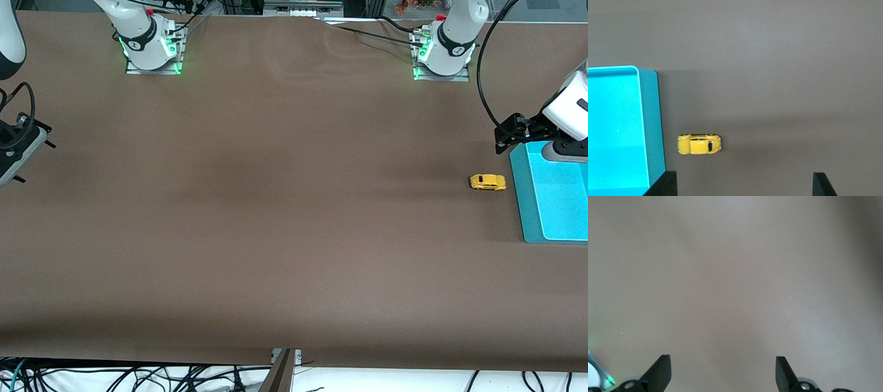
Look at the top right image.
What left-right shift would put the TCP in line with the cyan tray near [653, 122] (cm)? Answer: 23.3 cm left
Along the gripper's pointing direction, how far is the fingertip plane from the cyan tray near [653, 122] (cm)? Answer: about 35.1 cm
